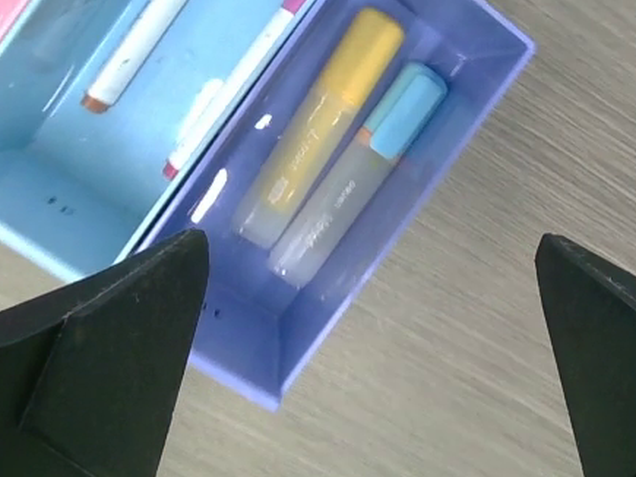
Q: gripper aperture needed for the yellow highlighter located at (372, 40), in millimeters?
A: I'd put it at 23 mm.
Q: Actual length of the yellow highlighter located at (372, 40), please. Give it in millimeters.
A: About 122 mm, I think.
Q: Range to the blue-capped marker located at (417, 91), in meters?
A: It's 0.256 m away.
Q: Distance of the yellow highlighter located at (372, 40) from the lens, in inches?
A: Roughly 9.9 in.
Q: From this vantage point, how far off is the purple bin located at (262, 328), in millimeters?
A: The camera is 258 mm from the purple bin located at (262, 328).
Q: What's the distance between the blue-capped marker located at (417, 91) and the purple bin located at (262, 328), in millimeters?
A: It's about 127 mm.
